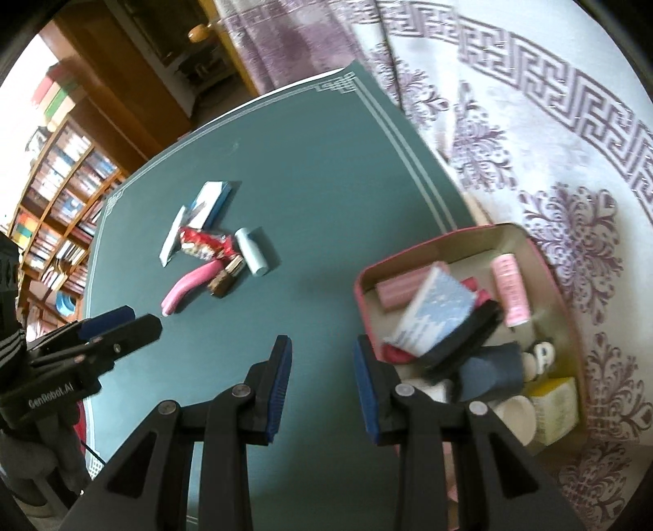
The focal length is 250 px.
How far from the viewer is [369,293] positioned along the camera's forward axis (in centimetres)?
24.9

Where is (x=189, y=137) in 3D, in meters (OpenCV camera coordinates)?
(-0.318, -0.333, 0.471)

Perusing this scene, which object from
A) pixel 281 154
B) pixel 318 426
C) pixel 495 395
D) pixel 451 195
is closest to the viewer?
pixel 495 395

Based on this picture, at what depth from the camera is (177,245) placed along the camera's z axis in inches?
13.68

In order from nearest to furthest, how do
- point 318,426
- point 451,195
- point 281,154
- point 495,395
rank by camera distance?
point 495,395 < point 318,426 < point 451,195 < point 281,154

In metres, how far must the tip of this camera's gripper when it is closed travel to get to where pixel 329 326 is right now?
0.130

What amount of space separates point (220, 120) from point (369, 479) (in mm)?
683

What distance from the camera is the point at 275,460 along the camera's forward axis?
0.719ft

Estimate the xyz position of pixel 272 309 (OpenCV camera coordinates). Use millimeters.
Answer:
(-57, 36, 280)

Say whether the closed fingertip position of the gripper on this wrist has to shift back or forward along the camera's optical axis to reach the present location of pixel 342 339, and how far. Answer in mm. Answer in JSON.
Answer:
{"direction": "forward", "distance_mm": 121}

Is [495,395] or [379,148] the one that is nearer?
[495,395]

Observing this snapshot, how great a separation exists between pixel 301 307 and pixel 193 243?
0.182 metres

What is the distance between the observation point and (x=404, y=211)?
281 millimetres

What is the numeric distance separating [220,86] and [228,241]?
3.361 meters

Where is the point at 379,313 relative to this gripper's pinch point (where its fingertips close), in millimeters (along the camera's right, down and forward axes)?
(55, -1, 112)

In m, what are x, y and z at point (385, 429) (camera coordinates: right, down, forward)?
(0.019, 0.046, 0.065)

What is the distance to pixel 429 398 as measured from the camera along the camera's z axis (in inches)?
2.85

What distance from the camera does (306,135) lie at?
0.367 meters

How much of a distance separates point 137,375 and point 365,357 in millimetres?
390

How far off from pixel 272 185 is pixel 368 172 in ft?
0.453

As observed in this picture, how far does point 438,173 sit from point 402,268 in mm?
167

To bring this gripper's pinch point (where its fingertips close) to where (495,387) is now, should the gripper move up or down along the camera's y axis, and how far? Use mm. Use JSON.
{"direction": "down", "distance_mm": 53}

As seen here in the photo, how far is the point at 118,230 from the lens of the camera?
1.434 ft

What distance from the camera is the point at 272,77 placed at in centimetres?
47.6

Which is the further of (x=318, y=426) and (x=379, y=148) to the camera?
(x=379, y=148)

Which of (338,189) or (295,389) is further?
(338,189)

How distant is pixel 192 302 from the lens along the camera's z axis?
312mm
